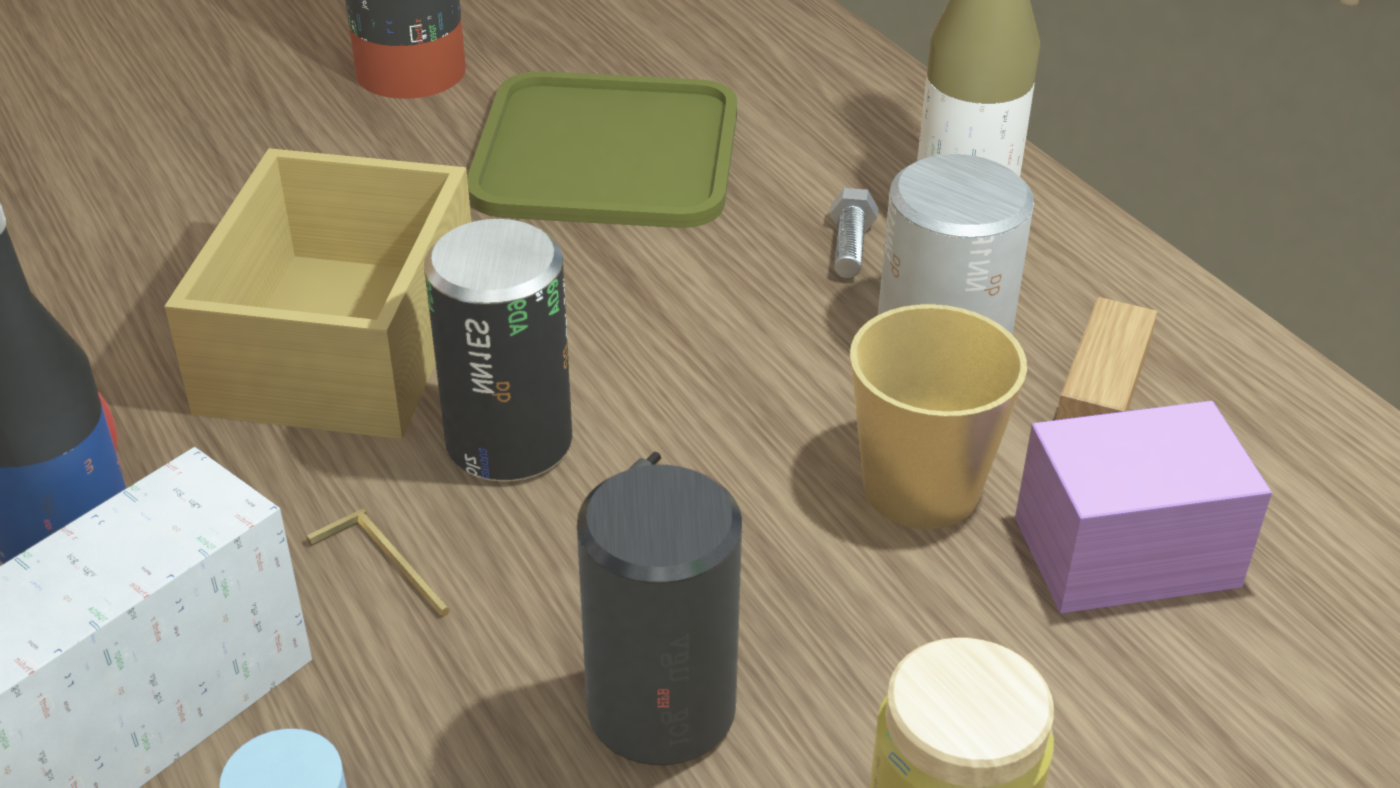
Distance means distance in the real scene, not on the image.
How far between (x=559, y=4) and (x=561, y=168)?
22.7 centimetres

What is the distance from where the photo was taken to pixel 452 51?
45.19 inches

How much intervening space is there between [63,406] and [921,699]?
368 millimetres

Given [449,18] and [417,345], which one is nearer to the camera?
[417,345]

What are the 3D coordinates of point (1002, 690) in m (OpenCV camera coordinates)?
(0.109, 0.107, 0.611)

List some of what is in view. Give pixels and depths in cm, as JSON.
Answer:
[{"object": "bolt", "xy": [851, 228], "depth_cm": 100.1}, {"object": "can", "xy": [956, 237], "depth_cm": 84.9}]

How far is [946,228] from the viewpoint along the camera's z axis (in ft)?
2.787

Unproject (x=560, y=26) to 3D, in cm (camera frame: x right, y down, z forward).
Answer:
(-10.1, -26.7, 122.8)

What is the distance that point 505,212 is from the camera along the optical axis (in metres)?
1.040

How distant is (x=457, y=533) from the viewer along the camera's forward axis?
83.5 centimetres

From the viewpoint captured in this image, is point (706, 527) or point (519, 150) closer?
point (706, 527)

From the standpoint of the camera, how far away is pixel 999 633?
78.8 centimetres

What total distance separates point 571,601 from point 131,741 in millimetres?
206

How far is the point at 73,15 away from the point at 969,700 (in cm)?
92.2

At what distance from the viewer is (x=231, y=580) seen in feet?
2.314

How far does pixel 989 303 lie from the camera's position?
879mm

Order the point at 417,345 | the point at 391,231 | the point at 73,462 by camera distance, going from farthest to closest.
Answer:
the point at 391,231 > the point at 417,345 > the point at 73,462

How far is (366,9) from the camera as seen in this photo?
43.75 inches
